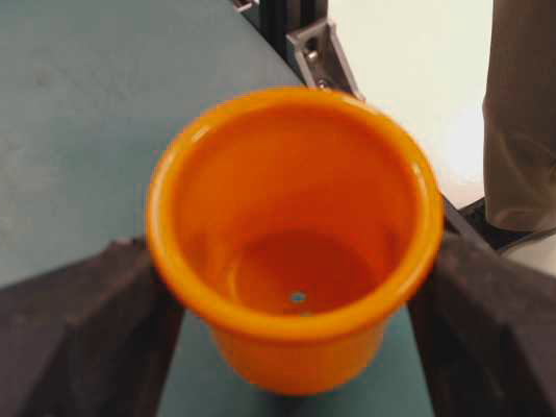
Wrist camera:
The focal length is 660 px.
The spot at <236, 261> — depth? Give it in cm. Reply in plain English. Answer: Relative to the camera, the spot at <236, 261> sits at a depth of 16.3 cm.
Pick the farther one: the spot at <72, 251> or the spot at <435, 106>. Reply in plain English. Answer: When the spot at <72, 251> and the spot at <435, 106> are compared by camera distance, the farther is the spot at <435, 106>.
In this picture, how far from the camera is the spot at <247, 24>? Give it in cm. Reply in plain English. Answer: The camera sees the spot at <247, 24> at a depth of 25.5 cm.
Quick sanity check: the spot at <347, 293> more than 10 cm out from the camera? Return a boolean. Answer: True
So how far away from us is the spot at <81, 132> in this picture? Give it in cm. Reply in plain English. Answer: The camera depth at the spot at <81, 132> is 23.3 cm.
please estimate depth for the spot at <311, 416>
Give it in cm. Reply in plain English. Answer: Relative to the camera, the spot at <311, 416> sits at a depth of 17.3 cm.
